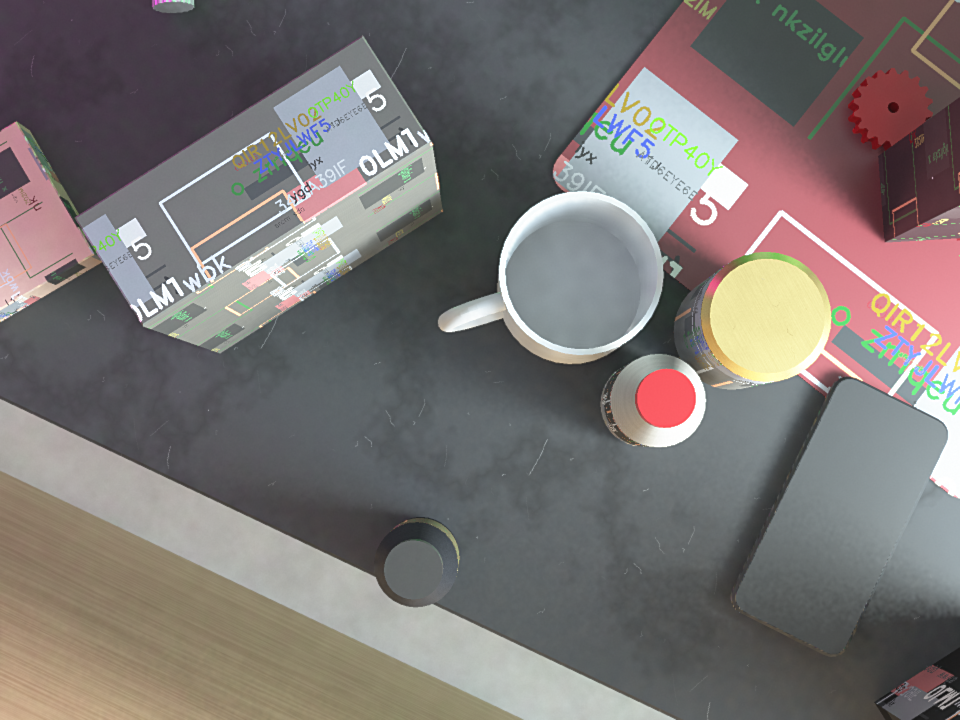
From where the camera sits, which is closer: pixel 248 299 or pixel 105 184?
pixel 248 299

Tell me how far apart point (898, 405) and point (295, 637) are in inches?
28.16

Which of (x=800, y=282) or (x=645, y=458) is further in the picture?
(x=645, y=458)

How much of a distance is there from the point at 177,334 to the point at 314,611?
2.844 ft

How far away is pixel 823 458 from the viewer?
0.916 meters

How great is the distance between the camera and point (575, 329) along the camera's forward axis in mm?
924

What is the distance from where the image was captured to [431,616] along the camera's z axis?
5.288 ft

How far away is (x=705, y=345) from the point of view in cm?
81.7

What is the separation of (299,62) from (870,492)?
41.4 centimetres

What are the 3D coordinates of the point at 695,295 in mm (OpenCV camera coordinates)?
(116, -35, 858)

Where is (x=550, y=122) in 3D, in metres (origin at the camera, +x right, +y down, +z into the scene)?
(0.041, -0.139, 0.936)

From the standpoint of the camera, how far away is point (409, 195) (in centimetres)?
81.4

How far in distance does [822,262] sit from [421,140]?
1.022 ft

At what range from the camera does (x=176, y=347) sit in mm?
929

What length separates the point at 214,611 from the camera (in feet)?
4.588

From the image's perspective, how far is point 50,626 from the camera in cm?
106.2

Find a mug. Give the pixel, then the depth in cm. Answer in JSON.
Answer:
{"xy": [572, 279], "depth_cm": 92.6}

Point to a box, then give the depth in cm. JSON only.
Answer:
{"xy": [269, 204], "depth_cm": 71.8}
